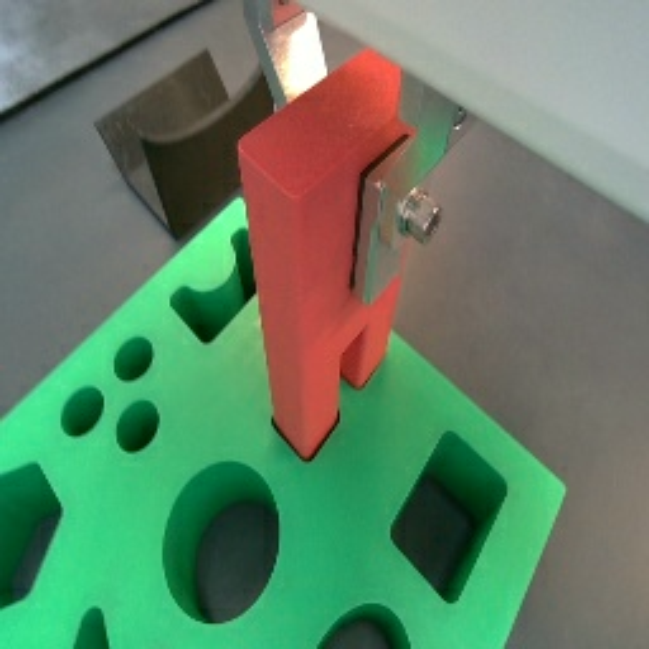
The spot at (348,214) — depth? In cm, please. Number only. 11.6
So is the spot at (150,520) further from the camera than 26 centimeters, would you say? no
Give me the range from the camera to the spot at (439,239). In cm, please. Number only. 31.3
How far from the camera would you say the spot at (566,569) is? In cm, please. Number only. 21.3
